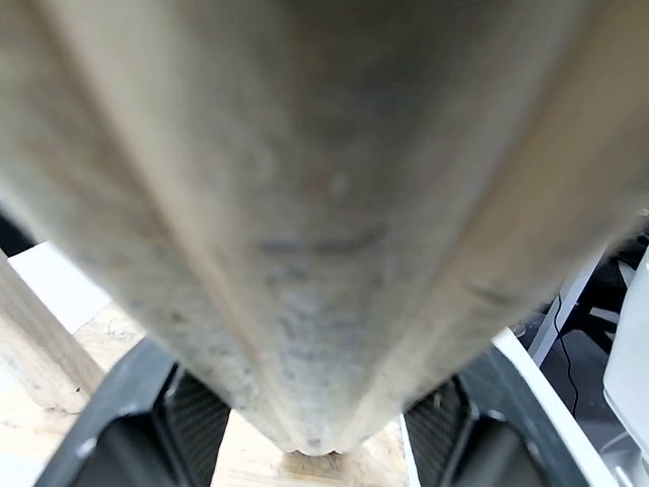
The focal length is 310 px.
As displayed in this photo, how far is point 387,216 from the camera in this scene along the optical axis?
0.101 ft

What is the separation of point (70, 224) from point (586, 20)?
0.05 m

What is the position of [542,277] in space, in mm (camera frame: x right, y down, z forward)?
(26, 2, 36)

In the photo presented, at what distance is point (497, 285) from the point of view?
0.122 ft

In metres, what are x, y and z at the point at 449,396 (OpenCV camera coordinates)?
(0.023, 0.025, 0.057)

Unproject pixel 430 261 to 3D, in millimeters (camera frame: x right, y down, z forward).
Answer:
(12, 0, 35)

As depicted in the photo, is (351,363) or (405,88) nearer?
(405,88)

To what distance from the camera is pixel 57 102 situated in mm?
26

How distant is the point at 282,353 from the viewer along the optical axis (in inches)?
1.92

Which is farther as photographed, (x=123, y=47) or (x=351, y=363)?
(x=351, y=363)

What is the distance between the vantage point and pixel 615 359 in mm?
199

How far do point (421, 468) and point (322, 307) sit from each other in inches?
2.18

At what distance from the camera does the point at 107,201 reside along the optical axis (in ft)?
0.10

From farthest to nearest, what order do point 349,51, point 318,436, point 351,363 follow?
point 318,436 → point 351,363 → point 349,51

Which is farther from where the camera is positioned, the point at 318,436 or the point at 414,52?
the point at 318,436

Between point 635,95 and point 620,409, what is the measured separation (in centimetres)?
25.6

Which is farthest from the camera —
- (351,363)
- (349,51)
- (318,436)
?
(318,436)

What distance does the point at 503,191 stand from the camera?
0.098 ft

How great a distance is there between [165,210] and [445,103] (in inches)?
1.12

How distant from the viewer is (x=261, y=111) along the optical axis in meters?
0.03

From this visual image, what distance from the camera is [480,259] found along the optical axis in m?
0.04

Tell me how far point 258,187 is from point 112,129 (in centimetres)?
1.3
